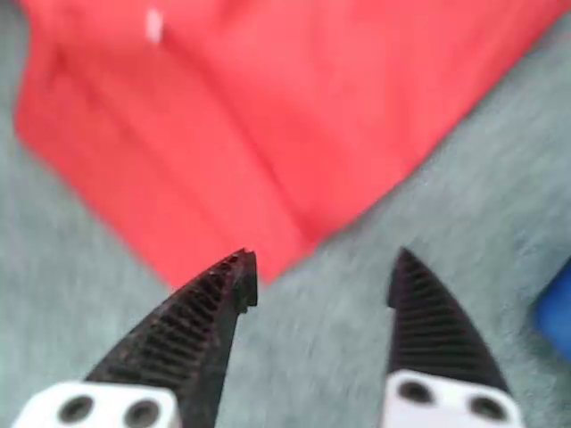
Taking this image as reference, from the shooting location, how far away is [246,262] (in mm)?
126

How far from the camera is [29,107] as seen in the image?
15.7 centimetres

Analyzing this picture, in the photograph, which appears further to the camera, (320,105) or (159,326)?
(320,105)

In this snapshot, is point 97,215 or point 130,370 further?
point 97,215

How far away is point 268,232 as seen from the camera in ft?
0.571

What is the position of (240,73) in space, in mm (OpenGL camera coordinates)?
(-15, 52, -157)

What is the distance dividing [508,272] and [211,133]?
14.4 cm

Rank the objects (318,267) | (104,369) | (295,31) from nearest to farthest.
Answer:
1. (104,369)
2. (295,31)
3. (318,267)

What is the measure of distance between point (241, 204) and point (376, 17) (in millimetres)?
89

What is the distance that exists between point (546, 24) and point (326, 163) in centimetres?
10.0

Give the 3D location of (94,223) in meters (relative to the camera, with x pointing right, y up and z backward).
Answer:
(-0.078, -0.006, -0.170)

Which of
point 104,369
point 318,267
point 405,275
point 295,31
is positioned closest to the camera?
point 104,369

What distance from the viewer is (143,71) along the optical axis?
0.509ft

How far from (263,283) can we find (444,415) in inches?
4.54

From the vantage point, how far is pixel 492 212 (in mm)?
175

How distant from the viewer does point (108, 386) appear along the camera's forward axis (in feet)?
0.250

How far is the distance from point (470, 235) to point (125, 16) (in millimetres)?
165

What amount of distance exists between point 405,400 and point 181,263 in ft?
0.401

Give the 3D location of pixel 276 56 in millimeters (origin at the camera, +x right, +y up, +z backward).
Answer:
(-1, 59, -156)

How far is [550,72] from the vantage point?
0.161 meters

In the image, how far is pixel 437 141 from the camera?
0.167 metres

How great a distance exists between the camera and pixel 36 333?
0.599 feet
